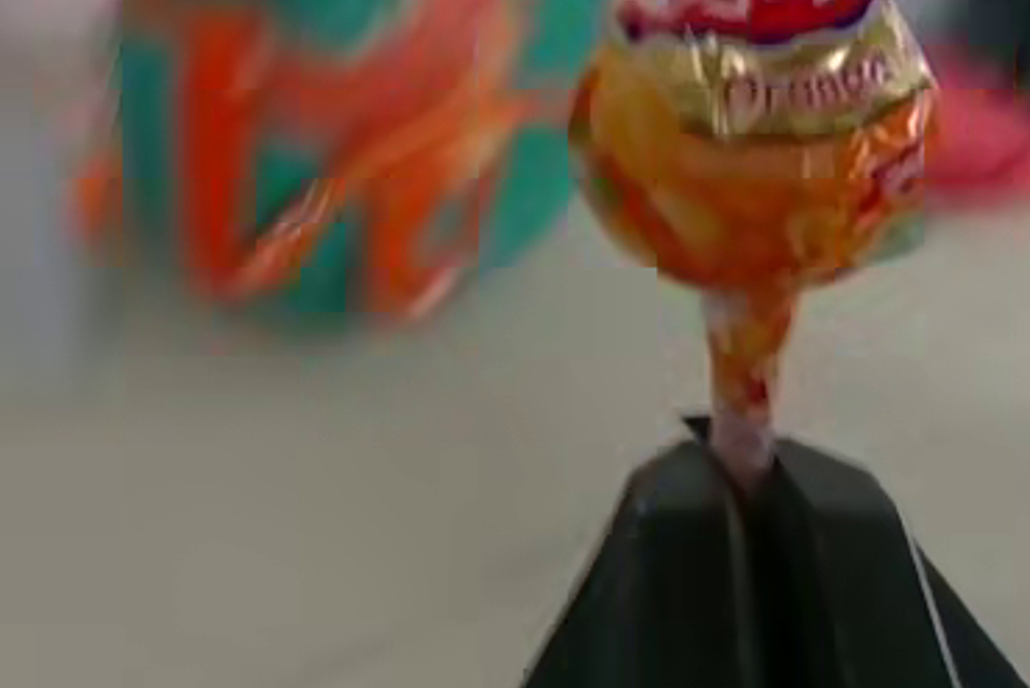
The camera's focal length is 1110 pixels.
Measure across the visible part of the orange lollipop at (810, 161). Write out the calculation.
Actual span ≈ 2.9 cm
Edge pixels: (632, 256), (940, 93)
Apparent span = √((940 - 632)² + (256 - 93)²) = 348 px
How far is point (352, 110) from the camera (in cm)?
38.0
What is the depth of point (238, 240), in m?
0.381
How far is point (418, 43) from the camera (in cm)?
39.3
